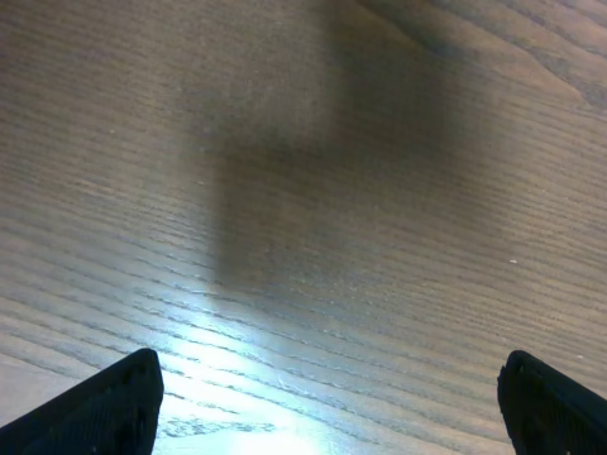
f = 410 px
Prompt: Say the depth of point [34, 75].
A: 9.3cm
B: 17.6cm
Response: B

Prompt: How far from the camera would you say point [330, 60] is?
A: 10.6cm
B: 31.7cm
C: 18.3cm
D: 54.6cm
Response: C

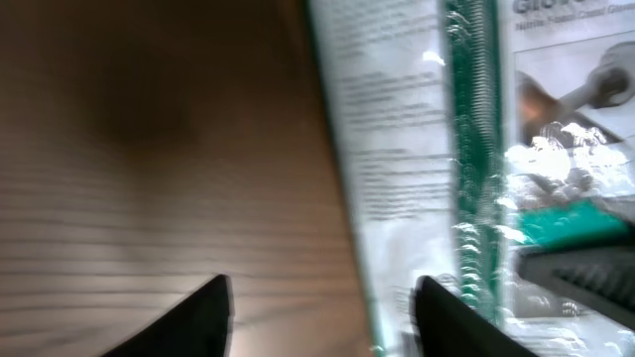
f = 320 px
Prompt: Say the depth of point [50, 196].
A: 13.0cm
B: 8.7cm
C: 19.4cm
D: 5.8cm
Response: A

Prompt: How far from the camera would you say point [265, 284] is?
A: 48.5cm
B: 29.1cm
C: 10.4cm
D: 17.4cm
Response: D

